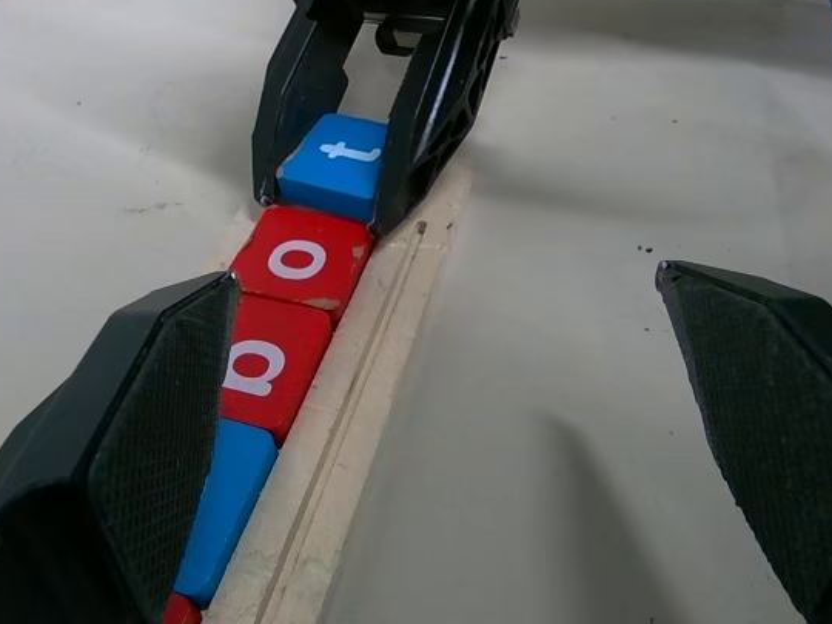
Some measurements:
Q1. The blue end block located at (330, 176) is the goal: which vertical direction on screen gets the long pale wooden tray located at (285, 561) there?
A1. up

Q2. Which is it for the blue end block located at (330, 176) to reach the long pale wooden tray located at (285, 561): farther from the camera, or closer to it?
A2. closer

Q3. Does the blue end block located at (330, 176) measure over 4 cm across? Reply YES or NO.
A3. NO

Q4. camera fixed. does the long pale wooden tray located at (285, 561) move left or right to get centred horizontally?
A4. right

